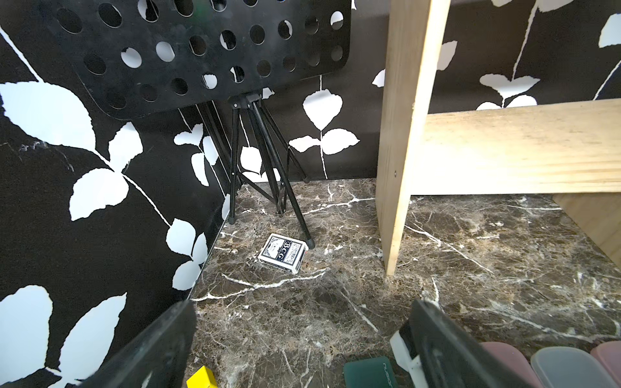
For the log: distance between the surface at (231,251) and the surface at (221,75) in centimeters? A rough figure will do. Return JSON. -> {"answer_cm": 36}
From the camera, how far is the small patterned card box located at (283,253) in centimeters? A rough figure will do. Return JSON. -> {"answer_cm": 47}
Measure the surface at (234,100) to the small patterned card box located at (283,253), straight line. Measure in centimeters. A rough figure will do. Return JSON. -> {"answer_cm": 30}
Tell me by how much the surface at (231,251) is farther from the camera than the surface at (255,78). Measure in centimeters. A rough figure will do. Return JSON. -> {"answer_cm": 16}
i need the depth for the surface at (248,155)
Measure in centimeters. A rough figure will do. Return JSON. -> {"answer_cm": 67}
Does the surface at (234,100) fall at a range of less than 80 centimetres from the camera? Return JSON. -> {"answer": true}
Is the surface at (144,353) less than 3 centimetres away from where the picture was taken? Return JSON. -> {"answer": false}
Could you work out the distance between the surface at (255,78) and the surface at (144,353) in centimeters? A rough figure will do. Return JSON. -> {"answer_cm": 37}
